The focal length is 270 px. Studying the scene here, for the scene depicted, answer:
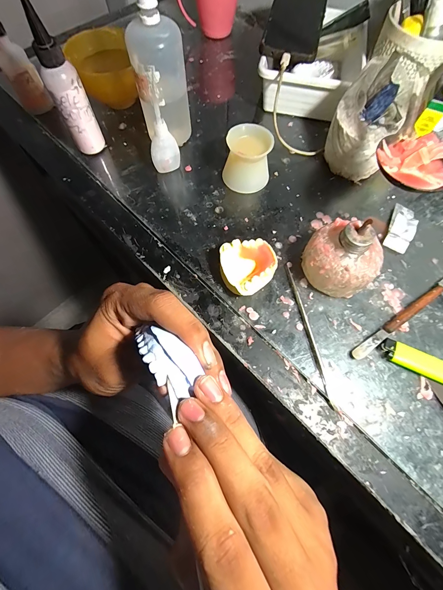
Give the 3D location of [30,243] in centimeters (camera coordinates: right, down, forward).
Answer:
(-52.3, -14.2, 74.5)

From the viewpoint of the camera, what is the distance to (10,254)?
0.731 m

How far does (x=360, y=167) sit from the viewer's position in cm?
34.0

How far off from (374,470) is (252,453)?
18.2 cm

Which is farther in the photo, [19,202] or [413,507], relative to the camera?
[19,202]

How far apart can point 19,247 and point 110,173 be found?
1.775 ft

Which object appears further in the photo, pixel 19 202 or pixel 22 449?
pixel 19 202

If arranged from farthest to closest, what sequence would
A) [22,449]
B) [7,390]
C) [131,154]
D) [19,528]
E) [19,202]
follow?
[19,202]
[131,154]
[7,390]
[22,449]
[19,528]

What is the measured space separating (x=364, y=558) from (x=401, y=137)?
932 mm

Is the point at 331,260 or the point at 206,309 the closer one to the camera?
the point at 331,260

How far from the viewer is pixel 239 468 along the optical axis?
4.73 inches

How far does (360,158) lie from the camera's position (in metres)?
0.329

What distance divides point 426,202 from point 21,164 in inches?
31.07

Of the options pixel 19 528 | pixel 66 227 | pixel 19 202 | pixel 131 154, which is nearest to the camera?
pixel 19 528

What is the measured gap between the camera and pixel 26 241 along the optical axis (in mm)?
736

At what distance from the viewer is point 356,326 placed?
29.2 cm

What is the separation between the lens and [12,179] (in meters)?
0.632

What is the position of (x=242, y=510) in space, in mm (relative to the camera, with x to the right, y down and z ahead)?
(9, 89, 113)

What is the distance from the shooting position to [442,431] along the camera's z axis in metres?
0.256

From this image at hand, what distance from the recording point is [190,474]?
0.117m

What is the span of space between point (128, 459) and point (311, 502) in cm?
15.9

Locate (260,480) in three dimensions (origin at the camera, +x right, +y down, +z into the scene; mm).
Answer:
(17, 82, 120)

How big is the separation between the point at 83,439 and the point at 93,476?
0.033 m
